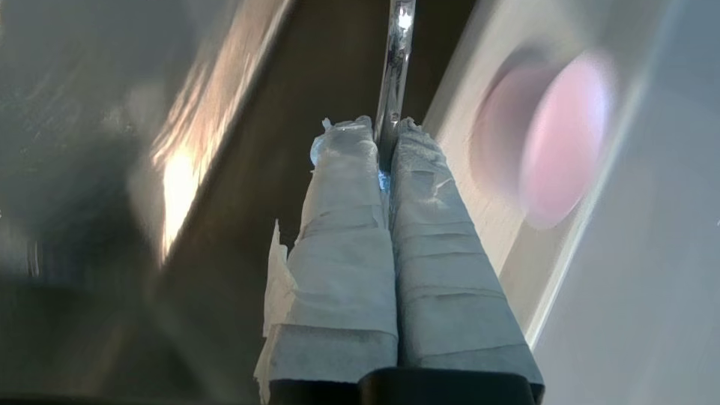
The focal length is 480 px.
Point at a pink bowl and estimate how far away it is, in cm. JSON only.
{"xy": [548, 103], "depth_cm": 30.2}
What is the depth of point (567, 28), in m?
0.39
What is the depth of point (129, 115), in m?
0.41
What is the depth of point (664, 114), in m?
0.41
